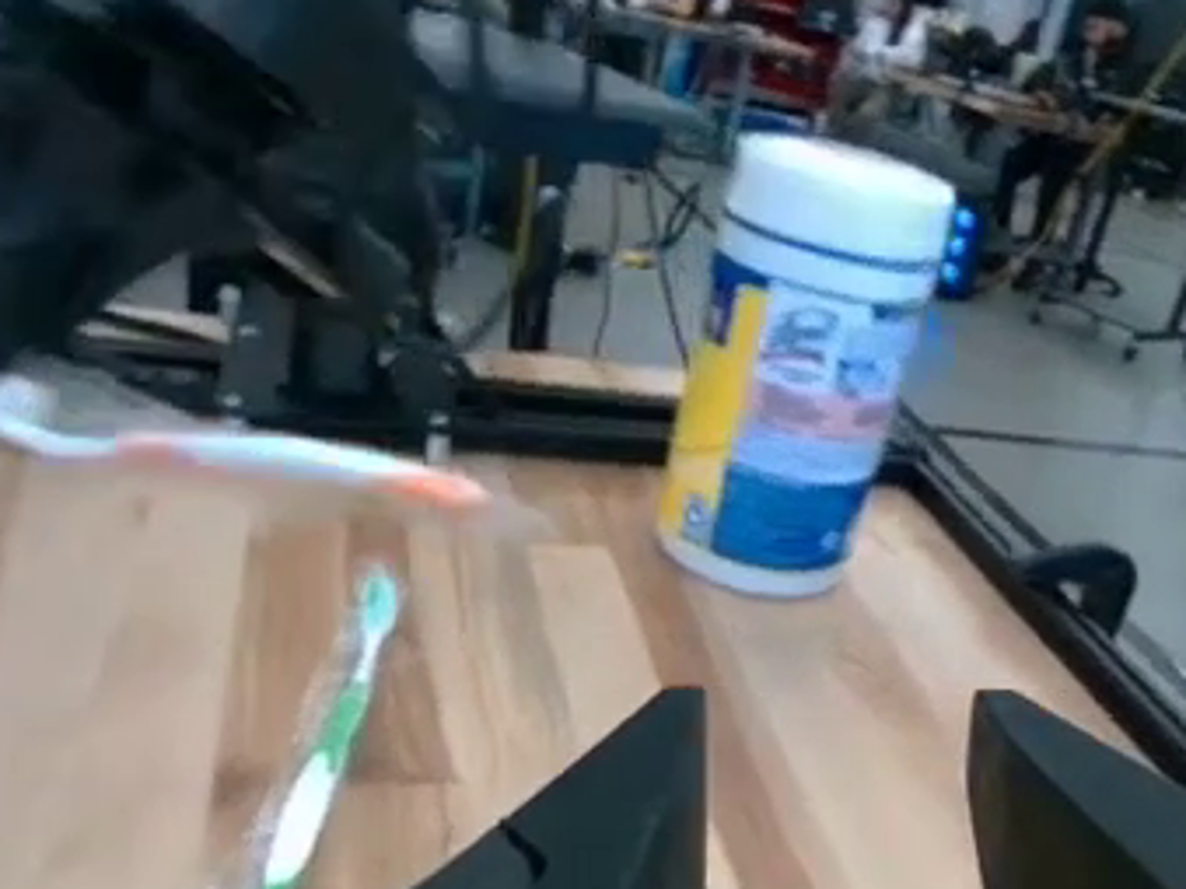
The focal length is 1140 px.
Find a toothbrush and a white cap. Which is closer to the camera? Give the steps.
Toothbrush: at (299, 817), depth ≈ 37.8 cm
White cap: at (827, 197), depth ≈ 50.5 cm
Depths: 37.8 < 50.5
Closer: toothbrush
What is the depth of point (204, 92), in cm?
30.4
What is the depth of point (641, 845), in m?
0.073
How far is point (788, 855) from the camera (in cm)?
42.2
